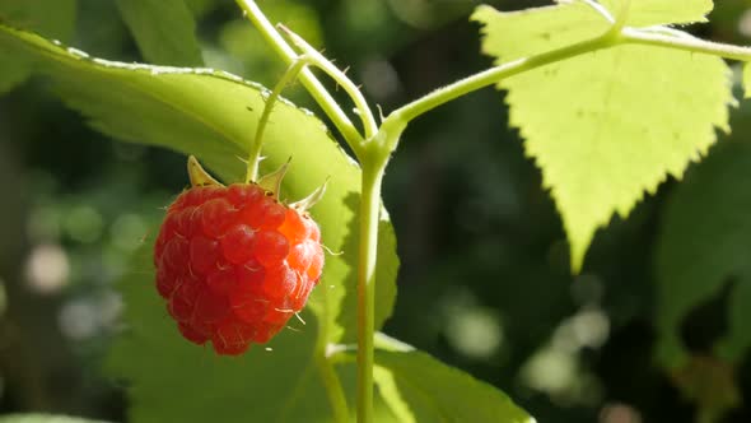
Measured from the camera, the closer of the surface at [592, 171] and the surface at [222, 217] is the surface at [222, 217].
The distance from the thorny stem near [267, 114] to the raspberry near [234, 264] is 16 mm.
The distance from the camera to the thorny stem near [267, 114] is 159 mm.
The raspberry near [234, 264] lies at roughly 166 mm from the camera.
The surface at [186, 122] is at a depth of 174 mm.
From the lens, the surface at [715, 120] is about 200 mm away.
